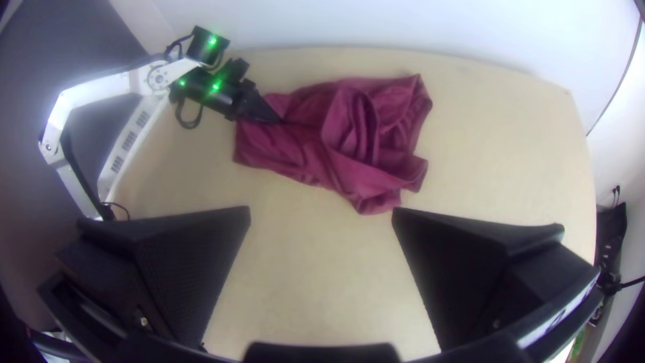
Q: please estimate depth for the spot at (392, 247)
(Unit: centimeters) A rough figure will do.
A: 28
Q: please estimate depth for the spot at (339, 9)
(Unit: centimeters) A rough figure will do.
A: 54
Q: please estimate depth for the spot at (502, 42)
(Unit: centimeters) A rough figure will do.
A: 40
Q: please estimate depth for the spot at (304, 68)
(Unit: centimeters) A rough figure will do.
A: 54
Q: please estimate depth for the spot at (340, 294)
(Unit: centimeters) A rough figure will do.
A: 27
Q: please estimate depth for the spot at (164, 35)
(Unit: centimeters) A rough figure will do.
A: 93
